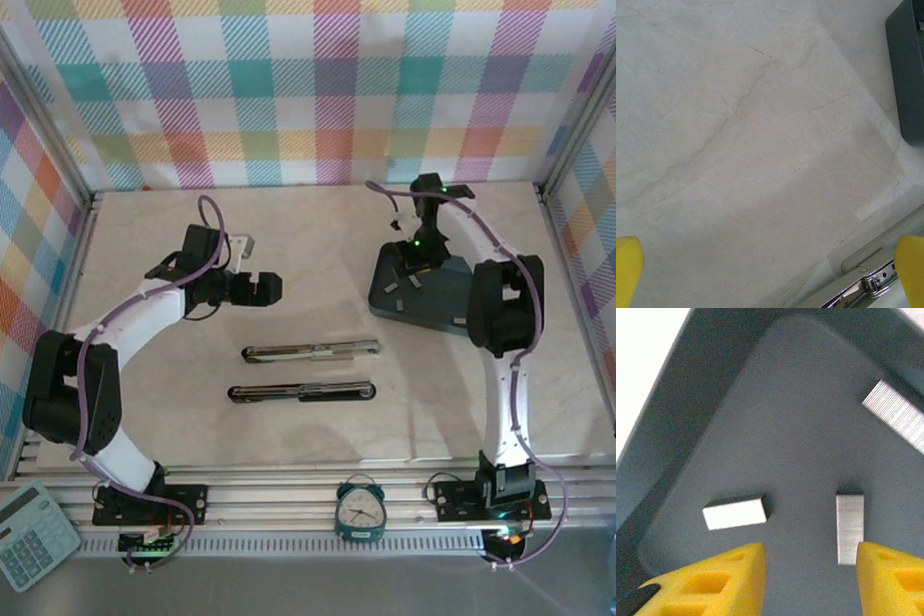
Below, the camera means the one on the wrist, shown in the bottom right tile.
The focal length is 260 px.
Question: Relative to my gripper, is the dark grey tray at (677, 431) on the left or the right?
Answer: With the gripper as reference, the dark grey tray at (677, 431) sits to the left.

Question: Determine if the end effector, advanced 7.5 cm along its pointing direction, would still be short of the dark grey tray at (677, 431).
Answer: no

